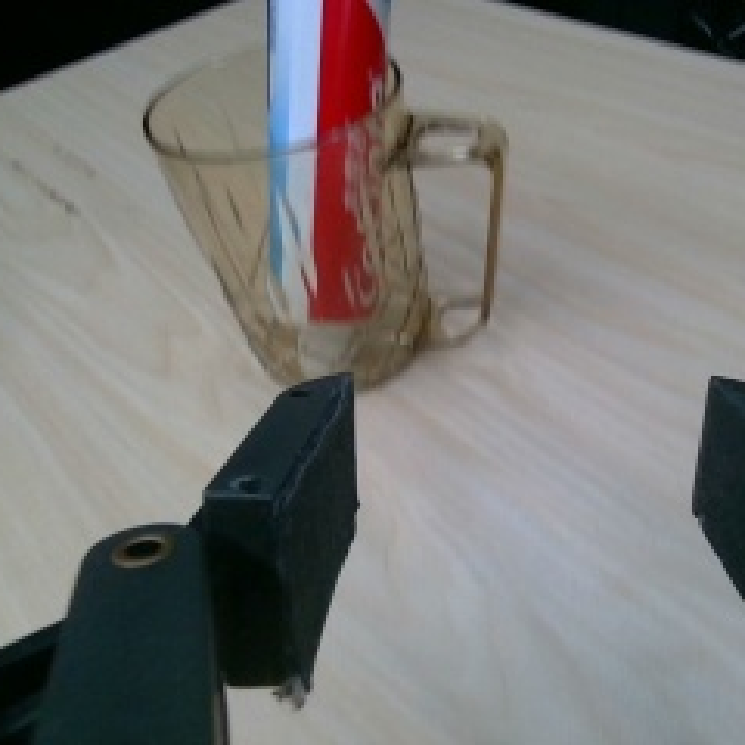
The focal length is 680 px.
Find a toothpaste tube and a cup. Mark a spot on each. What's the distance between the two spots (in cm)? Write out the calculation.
Toothpaste tube: at (327, 32), depth ≈ 19.0 cm
Cup: at (287, 268), depth ≈ 20.5 cm
Difference across the image ≈ 6.6 cm
Depth difference = 20.5 − 19.0 = 1.5 cm
Distance = √(difference across the image² + depth difference²) = √(6.6² + 1.5²) = 6.8 cm
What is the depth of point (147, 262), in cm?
32.0
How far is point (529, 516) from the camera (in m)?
0.212
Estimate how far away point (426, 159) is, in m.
0.200
